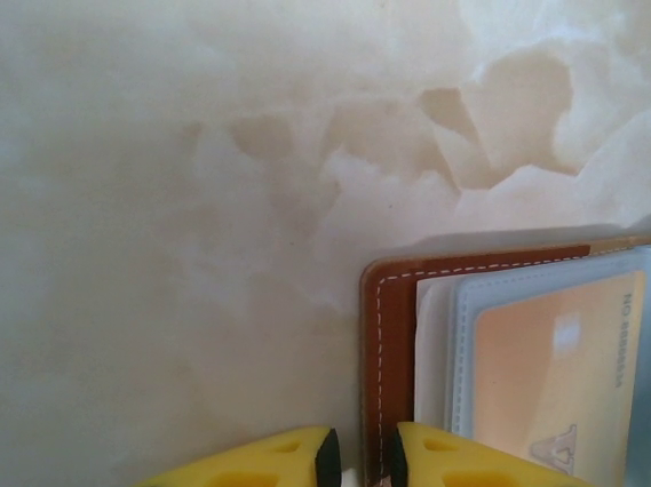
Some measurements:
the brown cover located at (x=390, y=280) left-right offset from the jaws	0.5 cm to the right.
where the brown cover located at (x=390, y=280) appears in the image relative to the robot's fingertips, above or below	Above.
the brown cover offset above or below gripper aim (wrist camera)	3.3 cm up.
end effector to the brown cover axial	0.9 cm.
